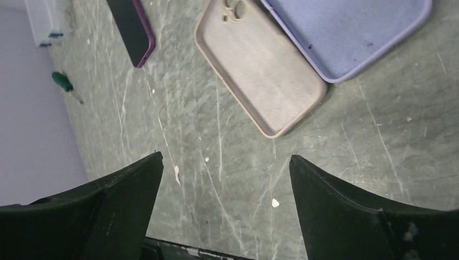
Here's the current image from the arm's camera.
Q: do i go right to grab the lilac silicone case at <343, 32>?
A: Yep
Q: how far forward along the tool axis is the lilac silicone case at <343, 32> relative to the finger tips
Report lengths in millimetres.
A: Approx. 80 mm
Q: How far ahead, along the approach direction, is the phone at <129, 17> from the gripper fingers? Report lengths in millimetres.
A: Approx. 269 mm
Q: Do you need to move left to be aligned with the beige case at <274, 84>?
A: Nope
